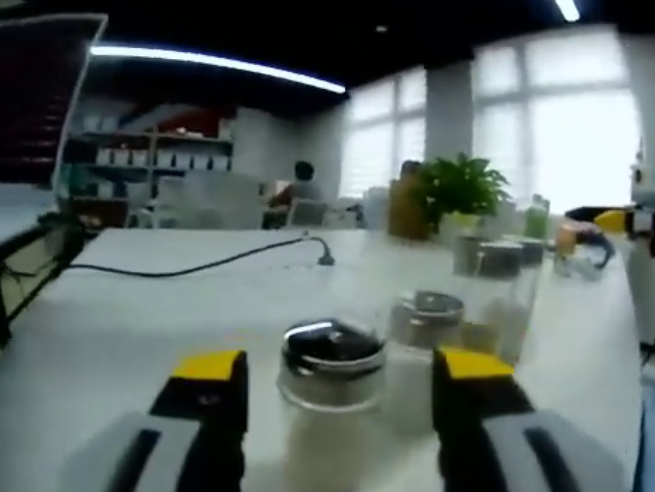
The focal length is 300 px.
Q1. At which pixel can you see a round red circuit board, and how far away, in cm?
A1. No round red circuit board in view, so I can't say.

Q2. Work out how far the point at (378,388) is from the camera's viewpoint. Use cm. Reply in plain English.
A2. 11.0cm, roughly.

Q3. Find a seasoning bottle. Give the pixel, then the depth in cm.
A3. (331,403), 10.3cm

